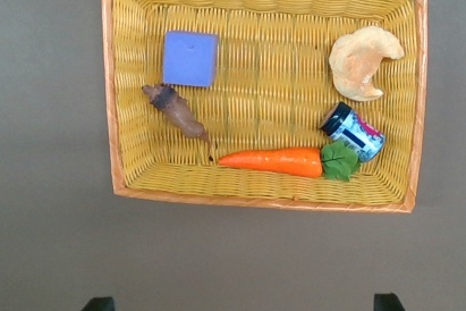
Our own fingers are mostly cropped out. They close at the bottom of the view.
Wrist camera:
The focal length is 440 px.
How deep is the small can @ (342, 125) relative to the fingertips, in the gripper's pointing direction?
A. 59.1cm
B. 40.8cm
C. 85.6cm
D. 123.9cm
B
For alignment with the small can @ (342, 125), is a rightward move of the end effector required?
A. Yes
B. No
A
